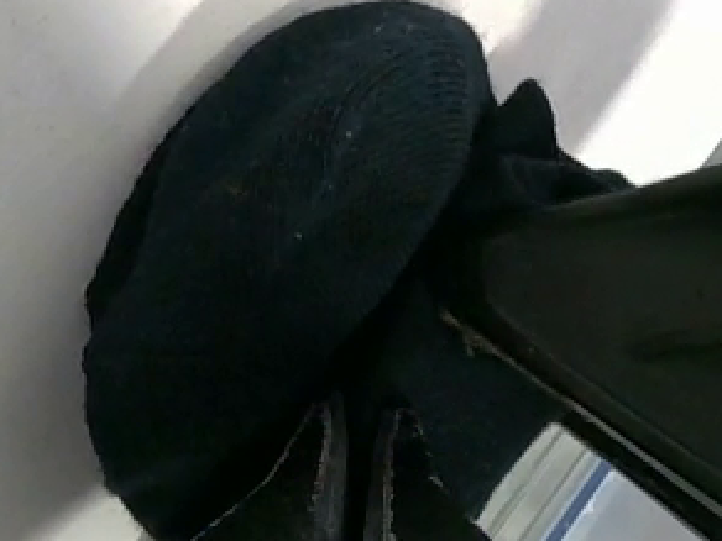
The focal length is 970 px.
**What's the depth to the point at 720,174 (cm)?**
13.2

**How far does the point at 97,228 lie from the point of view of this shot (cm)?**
11.8

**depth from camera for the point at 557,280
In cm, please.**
13.9

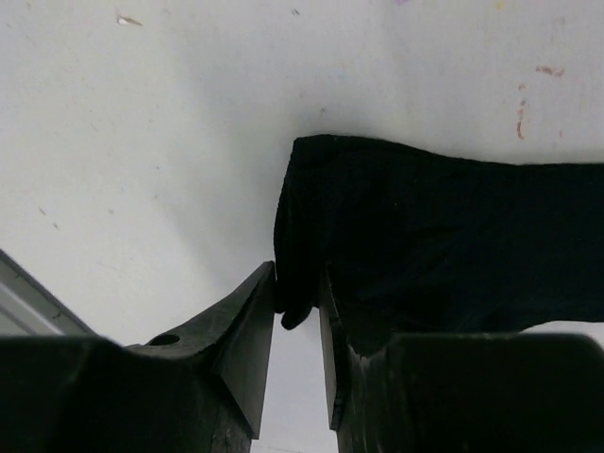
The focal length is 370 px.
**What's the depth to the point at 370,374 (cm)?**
4.7

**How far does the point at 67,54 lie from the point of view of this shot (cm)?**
11.1

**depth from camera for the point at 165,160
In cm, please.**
13.3

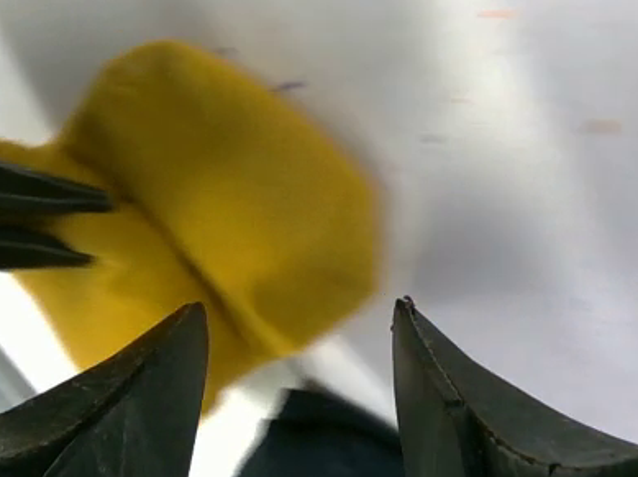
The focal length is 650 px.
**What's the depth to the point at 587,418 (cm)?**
15.1

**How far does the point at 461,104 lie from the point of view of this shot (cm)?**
12.5

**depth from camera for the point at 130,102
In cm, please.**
14.2

